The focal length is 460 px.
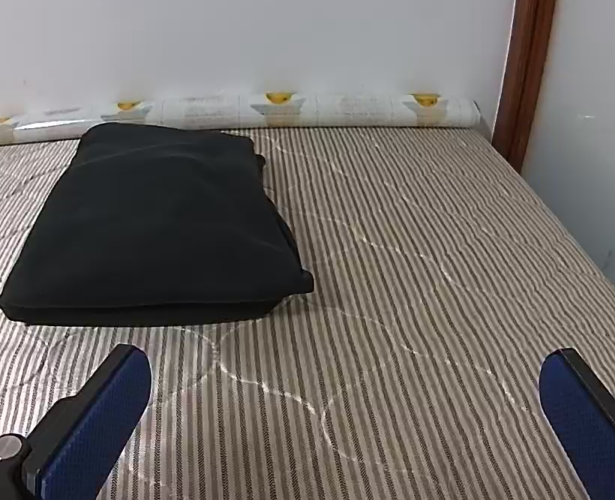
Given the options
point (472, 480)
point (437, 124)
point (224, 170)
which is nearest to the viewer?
point (472, 480)

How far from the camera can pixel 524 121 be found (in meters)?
0.732

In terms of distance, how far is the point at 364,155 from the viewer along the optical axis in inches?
25.83

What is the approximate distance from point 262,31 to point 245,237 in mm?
385

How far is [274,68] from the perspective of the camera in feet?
2.275

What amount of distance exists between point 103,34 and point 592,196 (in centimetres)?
79.3

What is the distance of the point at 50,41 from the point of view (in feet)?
2.024

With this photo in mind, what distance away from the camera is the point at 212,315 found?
1.352 feet

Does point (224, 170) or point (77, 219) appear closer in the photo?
point (77, 219)

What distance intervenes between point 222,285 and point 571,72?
1.942 feet

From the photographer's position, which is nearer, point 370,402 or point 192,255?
point 370,402

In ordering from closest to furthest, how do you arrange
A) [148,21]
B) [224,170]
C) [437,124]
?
[224,170] → [148,21] → [437,124]

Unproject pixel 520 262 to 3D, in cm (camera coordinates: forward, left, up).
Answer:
(48.7, -24.0, -1.7)

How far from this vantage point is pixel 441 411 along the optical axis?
1.126 feet

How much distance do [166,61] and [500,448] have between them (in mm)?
682

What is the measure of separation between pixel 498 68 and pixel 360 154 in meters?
0.313

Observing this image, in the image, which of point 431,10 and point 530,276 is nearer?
point 530,276

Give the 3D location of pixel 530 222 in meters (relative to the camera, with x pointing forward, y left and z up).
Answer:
(0.544, -0.283, 0.032)

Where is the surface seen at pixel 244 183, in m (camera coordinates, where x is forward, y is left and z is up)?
(0.520, 0.072, 0.075)

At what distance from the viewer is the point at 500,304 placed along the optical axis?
435 millimetres

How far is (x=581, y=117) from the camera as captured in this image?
1.928ft

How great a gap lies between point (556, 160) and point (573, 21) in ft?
0.758

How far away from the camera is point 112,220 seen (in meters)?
0.436
